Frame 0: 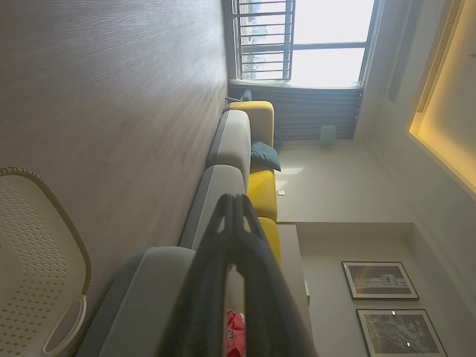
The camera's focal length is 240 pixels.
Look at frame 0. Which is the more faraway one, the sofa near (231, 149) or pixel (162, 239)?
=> The sofa near (231, 149).
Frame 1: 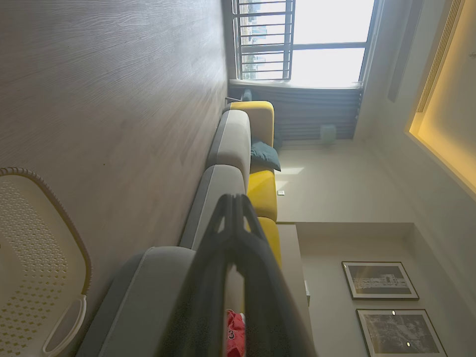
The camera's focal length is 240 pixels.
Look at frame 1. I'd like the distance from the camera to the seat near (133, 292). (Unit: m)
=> About 0.69 m.
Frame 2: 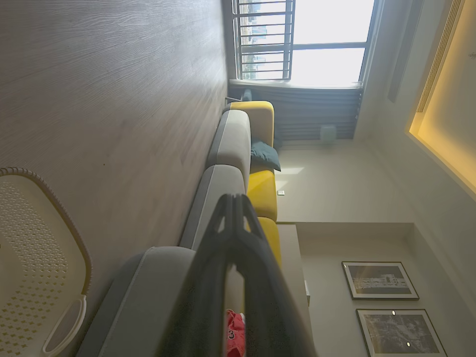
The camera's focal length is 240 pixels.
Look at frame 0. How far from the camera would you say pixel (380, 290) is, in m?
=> It's about 2.14 m away.
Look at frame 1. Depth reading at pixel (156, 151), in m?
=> Estimated at 1.13 m.
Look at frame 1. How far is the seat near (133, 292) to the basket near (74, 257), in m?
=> 0.27 m
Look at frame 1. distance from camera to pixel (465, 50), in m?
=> Roughly 2.39 m from the viewpoint.
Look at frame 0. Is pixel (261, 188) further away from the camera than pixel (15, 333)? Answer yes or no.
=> yes
